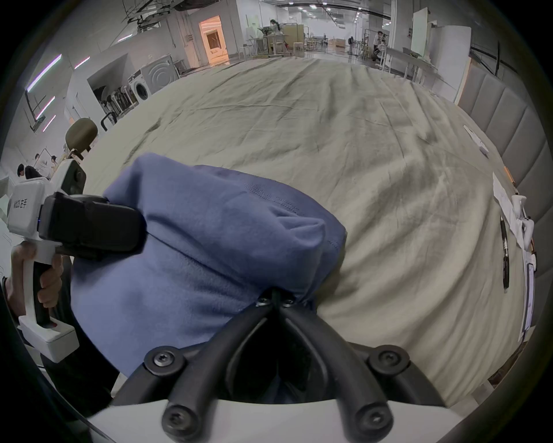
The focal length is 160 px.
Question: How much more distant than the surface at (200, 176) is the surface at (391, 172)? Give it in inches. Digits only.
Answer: 1.5

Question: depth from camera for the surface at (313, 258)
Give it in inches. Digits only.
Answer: 3.6

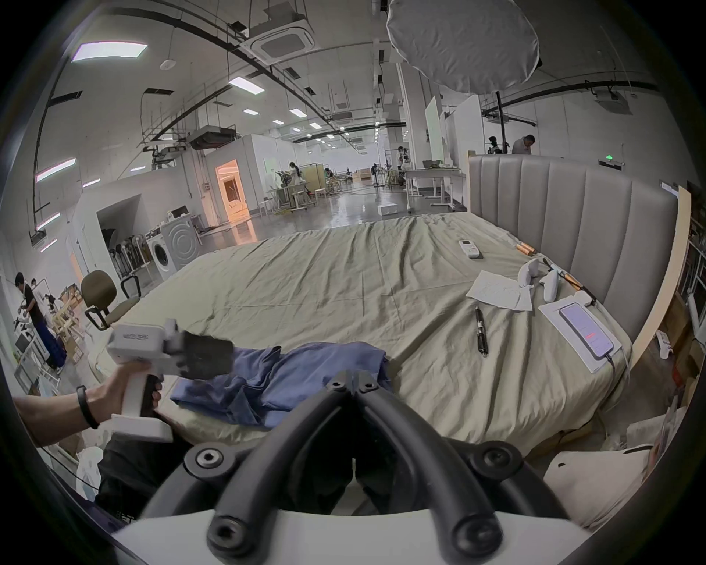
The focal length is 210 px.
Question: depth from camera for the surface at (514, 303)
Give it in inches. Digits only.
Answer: 15.3

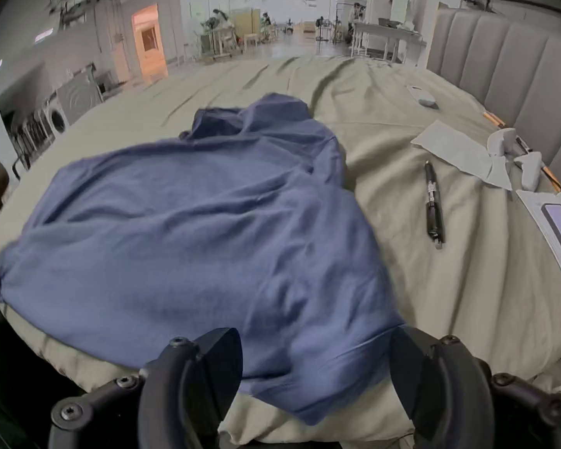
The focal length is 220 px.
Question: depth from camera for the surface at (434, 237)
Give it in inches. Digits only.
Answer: 6.6

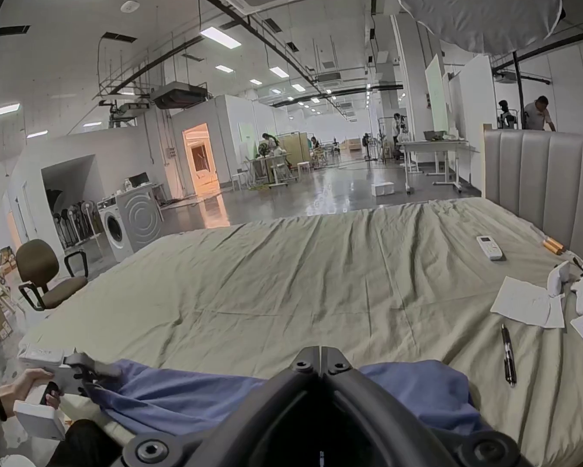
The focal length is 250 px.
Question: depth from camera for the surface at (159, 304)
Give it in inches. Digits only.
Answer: 26.2

